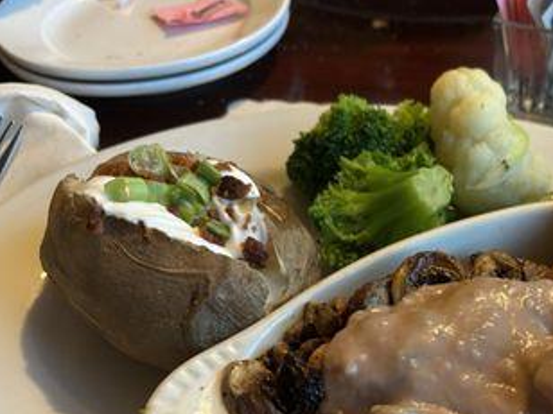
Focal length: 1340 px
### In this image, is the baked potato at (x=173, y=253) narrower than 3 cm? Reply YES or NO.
NO.

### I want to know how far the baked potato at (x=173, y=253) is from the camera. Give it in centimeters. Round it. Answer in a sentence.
The camera is separated from the baked potato at (x=173, y=253) by 41 cm.

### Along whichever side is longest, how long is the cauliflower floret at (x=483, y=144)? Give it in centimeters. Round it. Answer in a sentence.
In the real world, the longest dimension of the cauliflower floret at (x=483, y=144) is about 5 cm.

